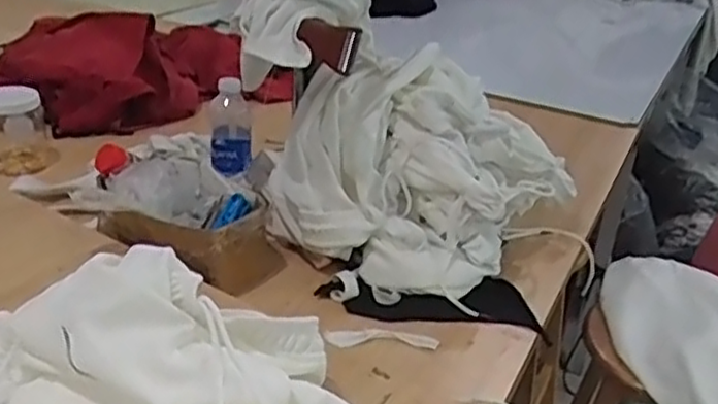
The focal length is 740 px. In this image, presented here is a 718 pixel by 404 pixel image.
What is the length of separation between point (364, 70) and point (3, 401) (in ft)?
2.040

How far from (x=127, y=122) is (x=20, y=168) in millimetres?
213

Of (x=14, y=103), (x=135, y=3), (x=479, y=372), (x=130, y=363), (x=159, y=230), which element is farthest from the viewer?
(x=135, y=3)

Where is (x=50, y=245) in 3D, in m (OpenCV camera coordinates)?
(-0.391, 0.055, 0.932)

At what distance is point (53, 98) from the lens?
1283 mm

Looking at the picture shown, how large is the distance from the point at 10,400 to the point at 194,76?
0.968 metres

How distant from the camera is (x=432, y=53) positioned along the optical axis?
3.507 feet

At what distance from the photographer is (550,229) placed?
3.607 ft

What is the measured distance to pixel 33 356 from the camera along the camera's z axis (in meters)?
0.627

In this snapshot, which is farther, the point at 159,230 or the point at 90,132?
the point at 90,132

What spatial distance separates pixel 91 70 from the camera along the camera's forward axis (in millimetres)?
1288

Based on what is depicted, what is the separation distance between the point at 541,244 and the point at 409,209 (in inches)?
8.83

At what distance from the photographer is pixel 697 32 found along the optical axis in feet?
7.471

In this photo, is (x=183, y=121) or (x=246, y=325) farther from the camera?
(x=183, y=121)

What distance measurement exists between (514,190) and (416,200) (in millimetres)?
165

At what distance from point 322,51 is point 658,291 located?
0.681 meters

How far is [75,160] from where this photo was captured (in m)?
1.219

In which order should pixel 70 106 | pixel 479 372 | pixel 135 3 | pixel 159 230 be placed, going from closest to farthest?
1. pixel 479 372
2. pixel 159 230
3. pixel 70 106
4. pixel 135 3

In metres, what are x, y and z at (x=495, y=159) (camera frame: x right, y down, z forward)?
(0.194, -0.061, 1.045)

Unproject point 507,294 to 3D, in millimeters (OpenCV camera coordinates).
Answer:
(191, 119, 949)

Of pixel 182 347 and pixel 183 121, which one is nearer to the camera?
pixel 182 347

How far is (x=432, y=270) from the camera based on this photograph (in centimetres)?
93.7

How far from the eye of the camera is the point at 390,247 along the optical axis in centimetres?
94.0
